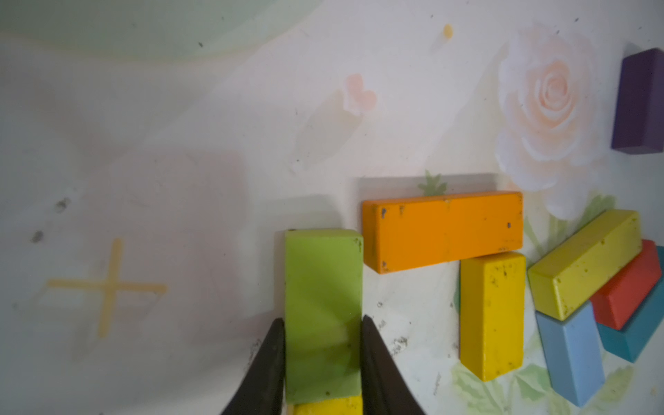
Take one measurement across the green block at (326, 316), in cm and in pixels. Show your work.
Real span ≈ 3.0 cm
Edge pixels: (285, 316), (361, 316)
Span in pixels = 361 − 285 = 76 px
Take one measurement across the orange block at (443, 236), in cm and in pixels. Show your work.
Real span ≈ 2.9 cm
Edge pixels: (440, 196), (445, 261)
Span in pixels = √((445 − 440)² + (261 − 196)²) = 65 px
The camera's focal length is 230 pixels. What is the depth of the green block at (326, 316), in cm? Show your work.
Depth = focal length × real span / span in pixels = 230 × 3.0 / 76 = 9.1 cm
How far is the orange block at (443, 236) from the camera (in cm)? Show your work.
Depth = focal length × real span / span in pixels = 230 × 2.9 / 65 = 10.3 cm
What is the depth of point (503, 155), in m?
0.134
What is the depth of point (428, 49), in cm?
11.4
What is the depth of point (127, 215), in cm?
8.0
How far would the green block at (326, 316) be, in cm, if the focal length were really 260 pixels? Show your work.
Depth = focal length × real span / span in pixels = 260 × 3.0 / 76 = 10.3 cm
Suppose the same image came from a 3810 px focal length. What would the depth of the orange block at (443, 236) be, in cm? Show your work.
Depth = focal length × real span / span in pixels = 3810 × 2.9 / 65 = 170.0 cm
